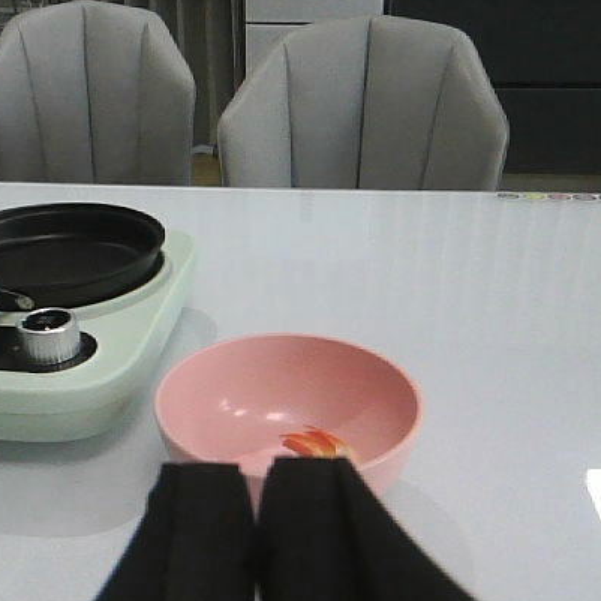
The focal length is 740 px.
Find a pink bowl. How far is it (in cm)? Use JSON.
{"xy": [234, 397], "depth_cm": 41.6}
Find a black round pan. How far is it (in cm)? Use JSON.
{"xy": [60, 255], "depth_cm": 55.5}
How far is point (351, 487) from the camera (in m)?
0.10
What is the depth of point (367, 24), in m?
1.30
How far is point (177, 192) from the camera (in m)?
0.90
